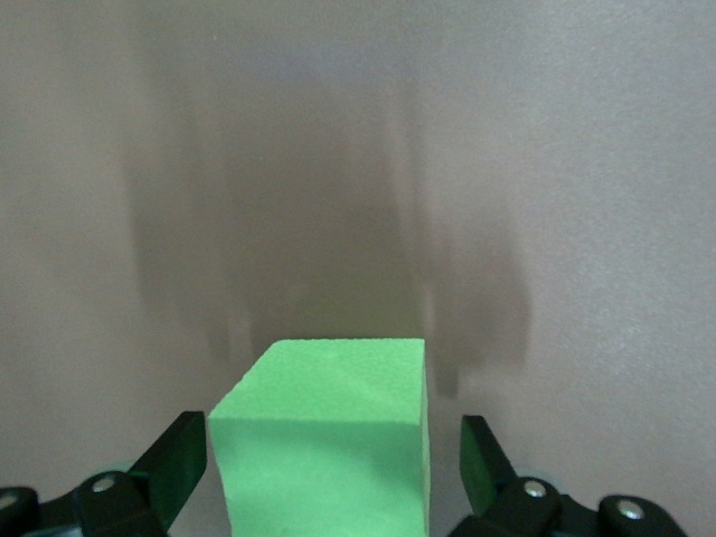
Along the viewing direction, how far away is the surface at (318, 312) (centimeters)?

around 17.6 centimeters

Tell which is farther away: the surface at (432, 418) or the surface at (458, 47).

the surface at (432, 418)

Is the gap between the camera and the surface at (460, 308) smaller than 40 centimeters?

yes

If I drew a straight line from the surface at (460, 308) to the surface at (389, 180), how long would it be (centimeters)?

around 5.3 centimeters

